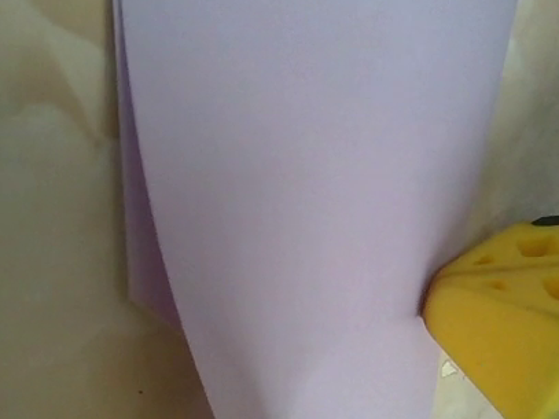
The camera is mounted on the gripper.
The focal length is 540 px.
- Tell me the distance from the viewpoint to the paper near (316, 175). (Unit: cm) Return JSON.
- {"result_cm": 9.7}
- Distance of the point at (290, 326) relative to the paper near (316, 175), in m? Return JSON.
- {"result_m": 0.029}
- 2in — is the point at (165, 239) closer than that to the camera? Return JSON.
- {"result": false}
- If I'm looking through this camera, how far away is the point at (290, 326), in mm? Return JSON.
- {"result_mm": 102}
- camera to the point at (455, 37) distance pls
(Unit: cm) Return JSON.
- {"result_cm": 11.5}
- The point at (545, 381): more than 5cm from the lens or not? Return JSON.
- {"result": true}
